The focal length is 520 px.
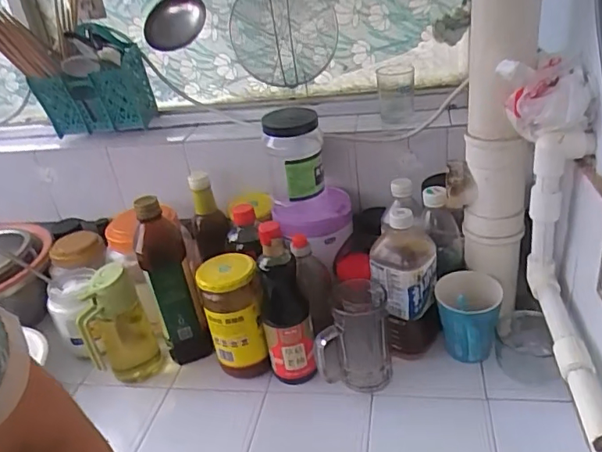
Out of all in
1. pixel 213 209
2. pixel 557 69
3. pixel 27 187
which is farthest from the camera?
pixel 27 187

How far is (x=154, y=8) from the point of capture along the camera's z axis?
0.882 m

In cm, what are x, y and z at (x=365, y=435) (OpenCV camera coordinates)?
(8.8, 28.7, 71.7)

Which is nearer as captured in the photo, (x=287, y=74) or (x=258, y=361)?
(x=258, y=361)

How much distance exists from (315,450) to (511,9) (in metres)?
0.636

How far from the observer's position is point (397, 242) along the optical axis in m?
0.748

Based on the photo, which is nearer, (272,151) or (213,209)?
(272,151)

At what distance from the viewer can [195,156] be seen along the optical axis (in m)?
0.898

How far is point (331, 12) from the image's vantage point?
0.843m

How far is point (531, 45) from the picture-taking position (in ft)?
2.205

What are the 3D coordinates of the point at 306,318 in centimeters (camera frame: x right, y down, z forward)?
(0.7, 12.5, 70.5)

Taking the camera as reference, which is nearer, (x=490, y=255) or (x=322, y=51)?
(x=490, y=255)

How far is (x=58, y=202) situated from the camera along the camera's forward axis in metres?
1.014

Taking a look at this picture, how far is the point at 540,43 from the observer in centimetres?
66.5

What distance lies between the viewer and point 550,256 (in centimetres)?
65.6

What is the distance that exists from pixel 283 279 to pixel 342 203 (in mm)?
207

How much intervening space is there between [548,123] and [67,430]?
556mm

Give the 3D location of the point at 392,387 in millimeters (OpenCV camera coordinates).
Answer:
(126, 223, 720)

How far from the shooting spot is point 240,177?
0.859 m

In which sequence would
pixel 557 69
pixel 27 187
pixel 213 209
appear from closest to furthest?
pixel 557 69, pixel 213 209, pixel 27 187

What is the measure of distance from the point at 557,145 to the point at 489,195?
0.115 metres

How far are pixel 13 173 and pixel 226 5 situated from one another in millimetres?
526

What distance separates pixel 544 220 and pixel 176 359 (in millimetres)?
567
